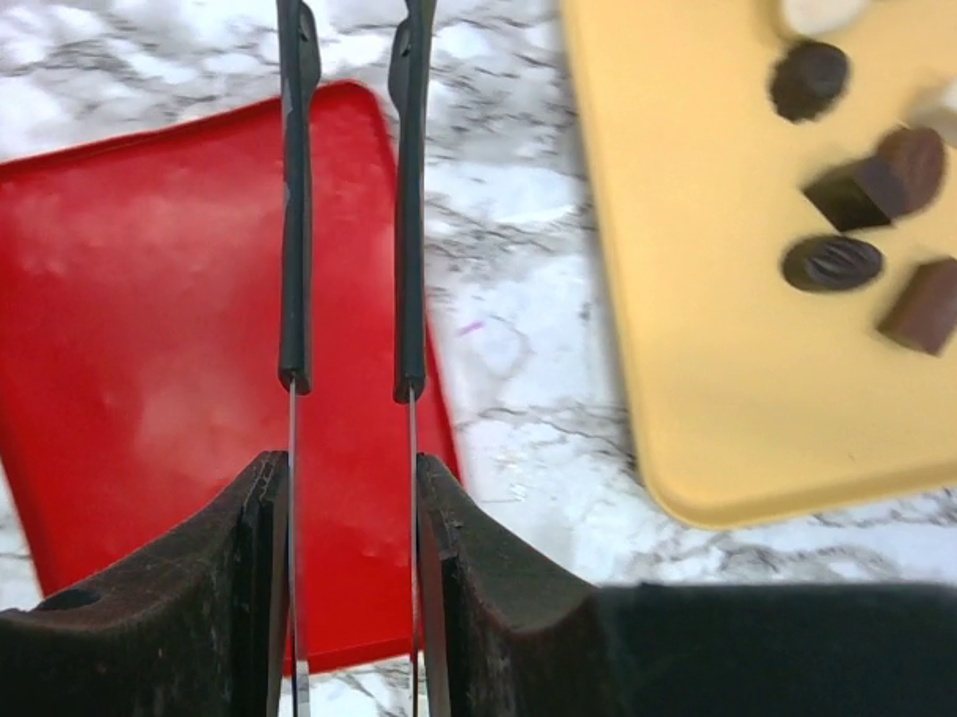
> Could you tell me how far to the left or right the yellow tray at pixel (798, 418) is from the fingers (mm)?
The lateral shift required before the jaws line up with the yellow tray at pixel (798, 418) is 189 mm to the right.
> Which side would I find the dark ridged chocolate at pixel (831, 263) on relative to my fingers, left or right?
To bring the tool in line with the dark ridged chocolate at pixel (831, 263), nudge it right.
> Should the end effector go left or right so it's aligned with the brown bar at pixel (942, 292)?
With the gripper as reference, the brown bar at pixel (942, 292) sits to the right.
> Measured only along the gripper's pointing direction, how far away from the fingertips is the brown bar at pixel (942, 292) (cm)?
For the fingertips to be even with the brown bar at pixel (942, 292), the arm must advance 11.9 cm.
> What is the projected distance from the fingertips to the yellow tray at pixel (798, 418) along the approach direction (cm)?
The fingertips would come level with the yellow tray at pixel (798, 418) after a forward move of 9.7 cm.
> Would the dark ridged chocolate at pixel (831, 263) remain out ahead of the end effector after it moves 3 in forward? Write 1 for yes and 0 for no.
1
